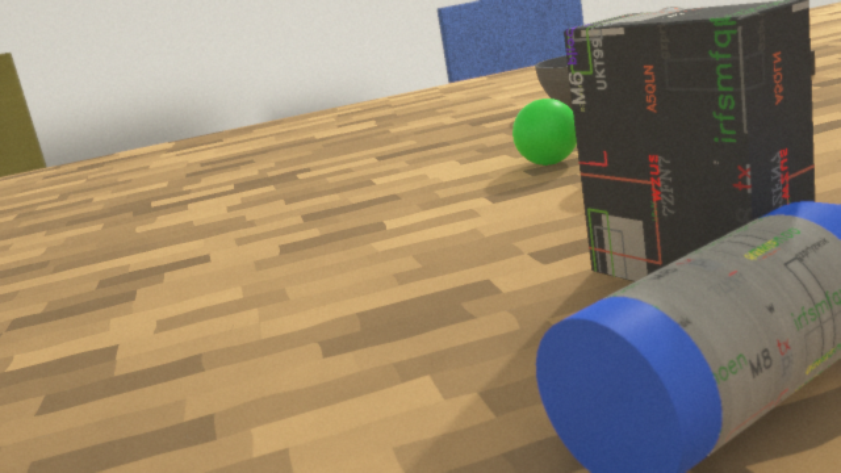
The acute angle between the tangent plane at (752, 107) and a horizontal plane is 90 deg.
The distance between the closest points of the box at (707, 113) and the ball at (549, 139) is 0.16m.
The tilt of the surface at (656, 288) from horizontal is 1 deg.
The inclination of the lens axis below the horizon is 17 deg.
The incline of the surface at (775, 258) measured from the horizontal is 28 deg.
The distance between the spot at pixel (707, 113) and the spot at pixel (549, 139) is 0.24m.
